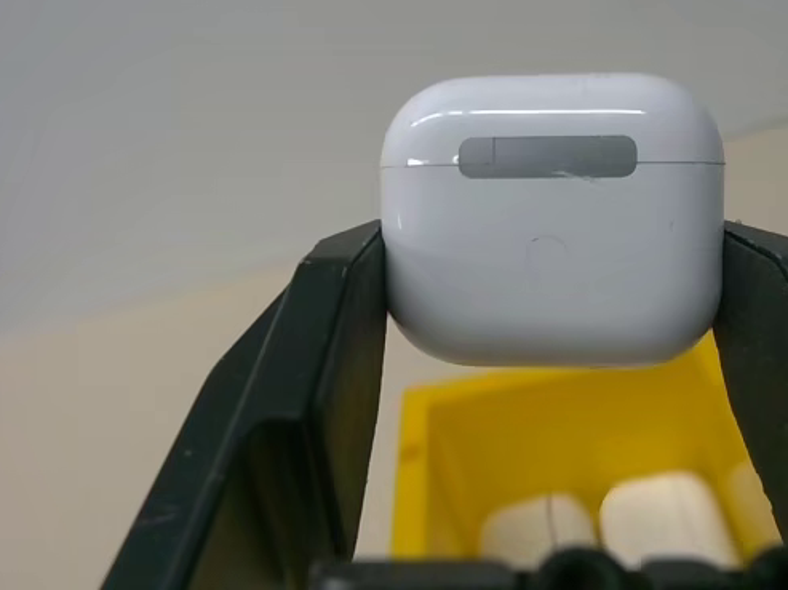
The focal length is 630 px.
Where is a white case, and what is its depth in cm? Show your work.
Location: (553, 202)
Opposite edges: (382, 219), (721, 219)
Size in pixels = 721 - 382 = 339 px
Real size ≈ 4.8 cm
Depth = focal length * real size / size in pixels = 630 * 4.8 / 339 = 8.9 cm
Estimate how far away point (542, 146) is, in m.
0.087
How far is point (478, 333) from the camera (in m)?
0.090
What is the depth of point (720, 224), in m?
0.089
